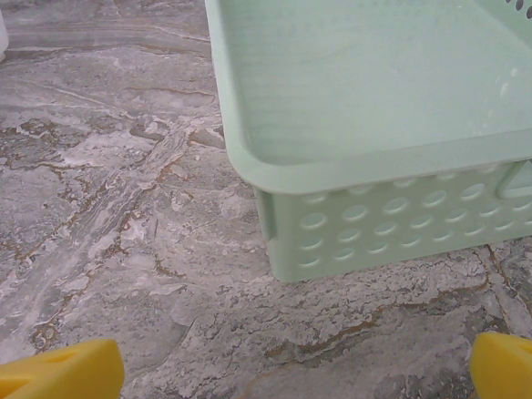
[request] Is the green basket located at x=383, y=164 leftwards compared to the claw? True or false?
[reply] False
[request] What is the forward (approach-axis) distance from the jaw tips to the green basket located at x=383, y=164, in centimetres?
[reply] 2.1 cm along the approach axis.
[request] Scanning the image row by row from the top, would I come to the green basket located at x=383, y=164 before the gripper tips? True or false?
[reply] True.
